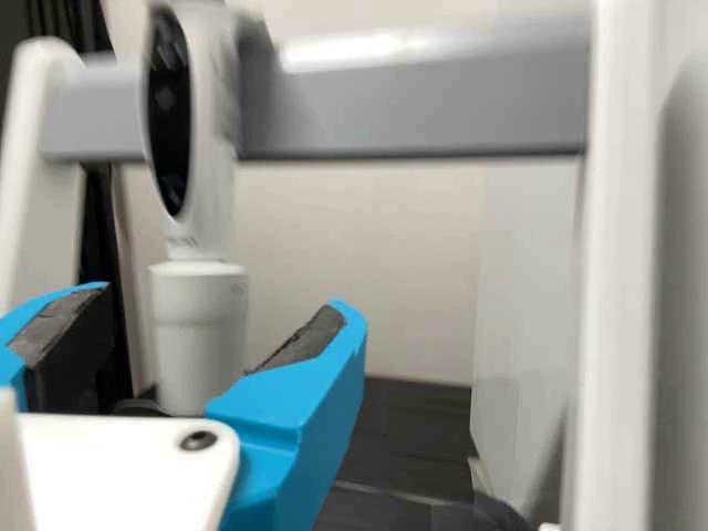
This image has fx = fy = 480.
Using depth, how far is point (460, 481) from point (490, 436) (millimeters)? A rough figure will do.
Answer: 80
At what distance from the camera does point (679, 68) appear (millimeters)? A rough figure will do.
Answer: 186
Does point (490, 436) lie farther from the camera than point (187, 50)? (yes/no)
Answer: Yes.
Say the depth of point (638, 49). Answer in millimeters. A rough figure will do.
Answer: 162
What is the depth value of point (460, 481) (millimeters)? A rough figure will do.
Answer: 500
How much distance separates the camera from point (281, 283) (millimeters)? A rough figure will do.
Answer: 991
